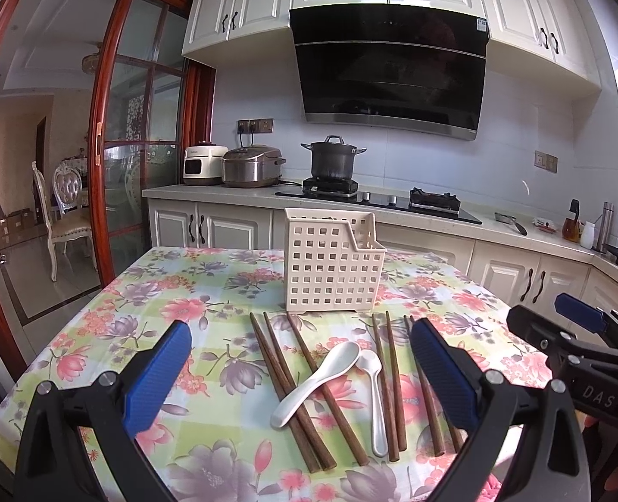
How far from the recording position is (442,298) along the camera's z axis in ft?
1.563

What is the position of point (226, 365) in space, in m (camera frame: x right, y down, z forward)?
(-0.095, 0.134, 0.280)

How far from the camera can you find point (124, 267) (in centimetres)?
132.4

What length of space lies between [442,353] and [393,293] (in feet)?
1.388

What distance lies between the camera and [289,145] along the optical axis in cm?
148.5

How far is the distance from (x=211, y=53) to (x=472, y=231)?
1.648 metres

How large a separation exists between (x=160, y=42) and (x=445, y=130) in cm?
175.9

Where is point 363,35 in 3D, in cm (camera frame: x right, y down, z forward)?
(25.6, -96.7, 88.5)

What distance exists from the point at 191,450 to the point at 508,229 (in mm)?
1094

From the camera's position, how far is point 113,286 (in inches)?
15.97

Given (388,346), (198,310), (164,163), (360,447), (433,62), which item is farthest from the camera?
(164,163)

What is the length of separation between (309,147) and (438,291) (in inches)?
34.15

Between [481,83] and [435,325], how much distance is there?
1151 mm

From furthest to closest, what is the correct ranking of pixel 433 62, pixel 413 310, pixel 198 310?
pixel 433 62 > pixel 413 310 > pixel 198 310

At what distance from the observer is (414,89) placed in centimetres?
101.5

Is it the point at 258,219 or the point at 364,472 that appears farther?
the point at 258,219

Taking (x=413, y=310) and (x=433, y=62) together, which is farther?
(x=433, y=62)

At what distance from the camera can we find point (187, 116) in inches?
58.84

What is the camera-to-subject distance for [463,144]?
3.812 feet

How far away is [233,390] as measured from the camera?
0.245m

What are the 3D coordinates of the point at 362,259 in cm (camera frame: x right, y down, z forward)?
(7.7, 1.2, 38.3)

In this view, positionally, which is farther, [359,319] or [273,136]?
[273,136]

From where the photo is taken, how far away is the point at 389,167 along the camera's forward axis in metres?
1.341
